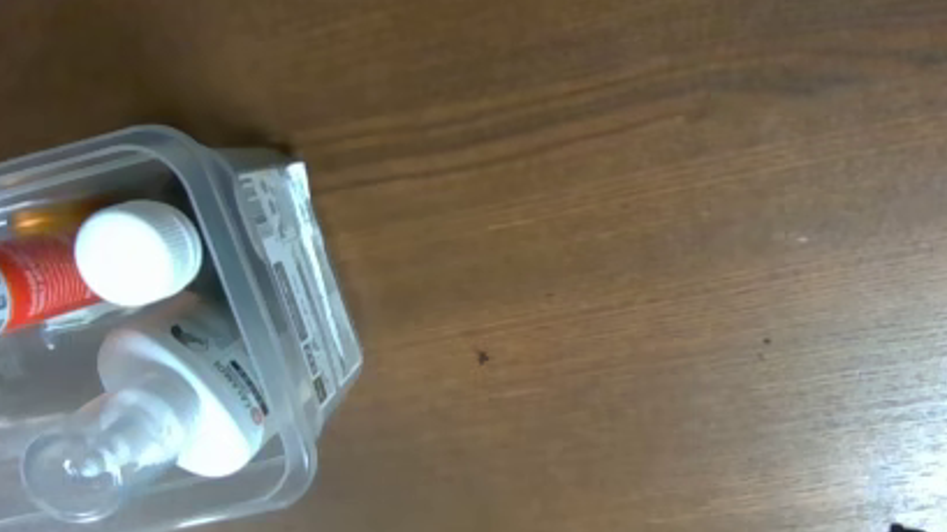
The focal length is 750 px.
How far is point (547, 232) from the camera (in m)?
0.33
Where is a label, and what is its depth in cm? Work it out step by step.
Position in the image: (40, 290)
Edges: (19, 238), (44, 318)
Span in the image = sqrt((44 - 19)^2 + (318 - 238)^2) = 84 px
Real span: about 2.5 cm
Depth = focal length * real span / span in the image = 750 * 2.5 / 84 = 22.3 cm
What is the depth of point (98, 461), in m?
0.21
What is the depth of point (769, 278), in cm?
32.4
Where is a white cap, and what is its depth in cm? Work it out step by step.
Position in the image: (137, 244)
Edges: (79, 272), (197, 232)
Span in the image = sqrt((197 - 79)^2 + (272 - 232)^2) = 125 px
Real span: about 3.6 cm
Depth = focal length * real span / span in the image = 750 * 3.6 / 125 = 21.6 cm
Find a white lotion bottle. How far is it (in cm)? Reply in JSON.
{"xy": [179, 412], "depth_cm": 23.9}
